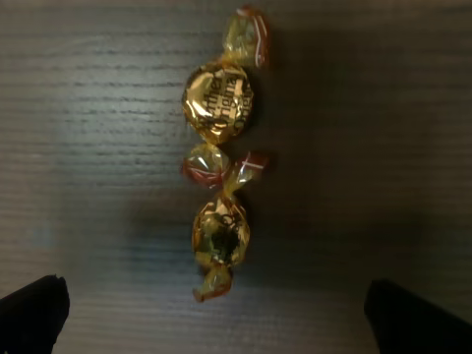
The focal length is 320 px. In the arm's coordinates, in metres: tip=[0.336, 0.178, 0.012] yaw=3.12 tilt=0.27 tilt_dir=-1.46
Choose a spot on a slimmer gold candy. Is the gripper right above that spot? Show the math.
Slimmer gold candy: pixel (220, 236)
Spot straight below the gripper: (222, 264)
Offset right in the image ≈ -0.001 m
Offset up in the image ≈ 0.009 m
Image right, in the arm's axes = (cos(yaw), sin(yaw)) = (cos(3.12), sin(3.12)) = (-1.000, 0.022)
Image up, in the arm's axes = (-sin(yaw), cos(yaw)) = (-0.022, -1.000)
Move = offset right · image right + offset up · image up = -0.001 · (-1.000, 0.022) + 0.009 · (-0.022, -1.000) = (0.001, -0.009) m
New position = tip + move = (0.336, 0.178) + (0.001, -0.009) = (0.337, 0.169) m
Distance to move = √(0.001² + (-0.009)²) = 0.009 m
Lined up (within 0.02 m)? 0.009 < 0.02, so yes
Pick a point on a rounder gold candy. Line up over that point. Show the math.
Rounder gold candy: pixel (219, 99)
Spot straight below the gripper: (222, 264)
Offset right in the image ≈ -0.002 m
Offset up in the image ≈ 0.053 m
Image right, in the arm's axes = (cos(yaw), sin(yaw)) = (cos(3.12), sin(3.12)) = (-1.000, 0.022)
Image up, in the arm's axes = (-sin(yaw), cos(yaw)) = (-0.022, -1.000)
Move = offset right · image right + offset up · image up = -0.002 · (-1.000, 0.022) + 0.053 · (-0.022, -1.000) = (0.001, -0.053) m
New position = tip + move = (0.336, 0.178) + (0.001, -0.053) = (0.337, 0.125) m
Distance to move = √(0.001² + (-0.053)²) = 0.053 m
Lined up before the move (within 0.02 m)? 0.053 ≥ 0.02, so no
